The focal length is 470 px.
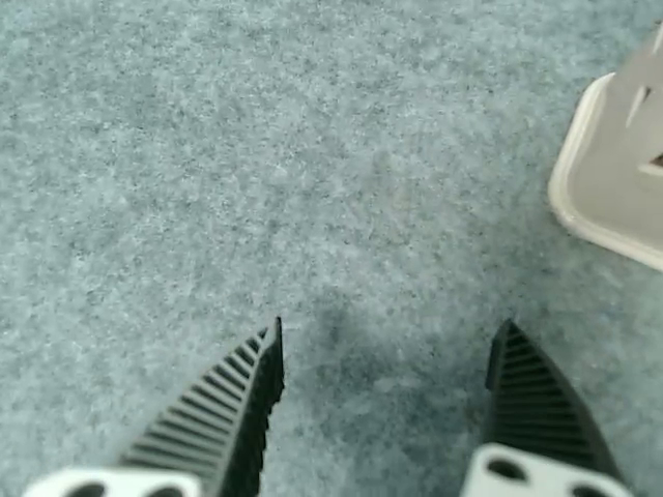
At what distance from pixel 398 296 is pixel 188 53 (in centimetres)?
10.5

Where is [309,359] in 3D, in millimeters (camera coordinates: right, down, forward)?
(-4, 32, 132)

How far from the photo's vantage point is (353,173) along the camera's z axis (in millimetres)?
147

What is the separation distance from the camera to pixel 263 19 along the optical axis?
162 mm

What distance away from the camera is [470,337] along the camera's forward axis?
0.443ft

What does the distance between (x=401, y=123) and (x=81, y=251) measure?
0.345ft

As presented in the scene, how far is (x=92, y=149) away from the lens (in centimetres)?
14.9

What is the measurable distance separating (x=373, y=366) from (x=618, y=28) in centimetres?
14.3

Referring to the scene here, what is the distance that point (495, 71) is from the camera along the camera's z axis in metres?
0.157

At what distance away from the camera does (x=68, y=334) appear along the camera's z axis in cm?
13.2

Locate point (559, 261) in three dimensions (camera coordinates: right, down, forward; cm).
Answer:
(7.1, 0.5, 14.1)

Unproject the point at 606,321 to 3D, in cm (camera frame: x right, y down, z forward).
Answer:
(8.2, 2.2, 13.7)

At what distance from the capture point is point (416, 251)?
0.141 metres

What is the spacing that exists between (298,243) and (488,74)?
3.35 inches

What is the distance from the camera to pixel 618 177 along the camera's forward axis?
124 millimetres

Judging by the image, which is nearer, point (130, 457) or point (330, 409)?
point (130, 457)

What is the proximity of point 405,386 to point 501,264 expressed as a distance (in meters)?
0.046

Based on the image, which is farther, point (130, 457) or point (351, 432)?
point (351, 432)

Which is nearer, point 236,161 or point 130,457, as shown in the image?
point 130,457

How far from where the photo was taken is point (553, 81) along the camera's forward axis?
0.514 feet

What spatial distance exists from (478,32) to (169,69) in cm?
10.4
